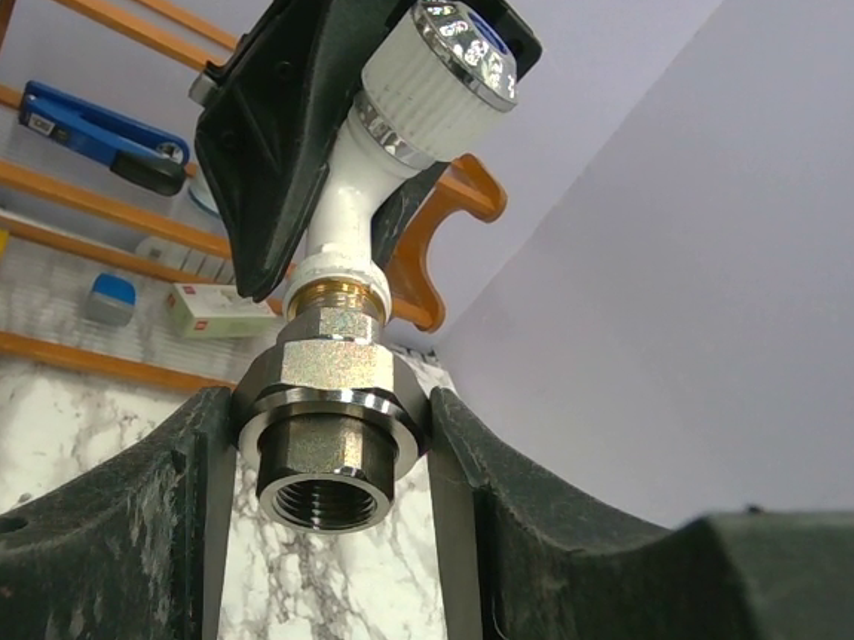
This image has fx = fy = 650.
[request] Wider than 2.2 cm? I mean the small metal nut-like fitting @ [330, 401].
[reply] Yes
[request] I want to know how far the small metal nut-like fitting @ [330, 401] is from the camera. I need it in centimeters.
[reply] The small metal nut-like fitting @ [330, 401] sits about 12.2 cm away.
